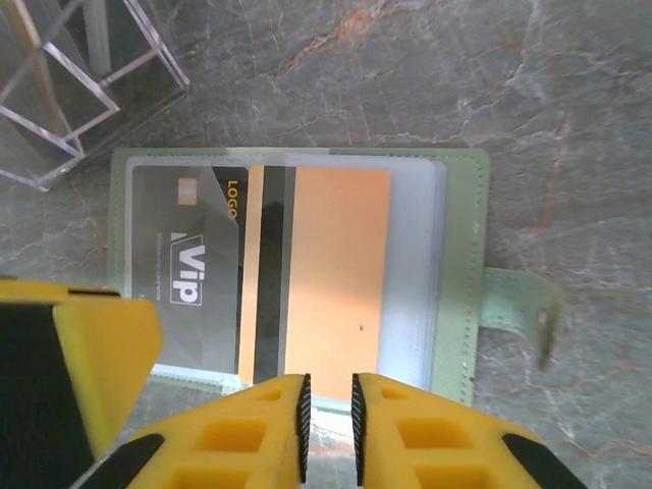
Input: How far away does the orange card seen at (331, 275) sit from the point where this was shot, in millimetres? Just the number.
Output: 151
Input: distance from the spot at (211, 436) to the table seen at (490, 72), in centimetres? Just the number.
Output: 14.1
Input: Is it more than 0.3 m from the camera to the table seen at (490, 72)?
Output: No
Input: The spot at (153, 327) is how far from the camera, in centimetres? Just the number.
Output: 11.5
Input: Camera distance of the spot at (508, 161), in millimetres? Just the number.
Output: 140
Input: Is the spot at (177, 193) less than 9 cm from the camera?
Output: No
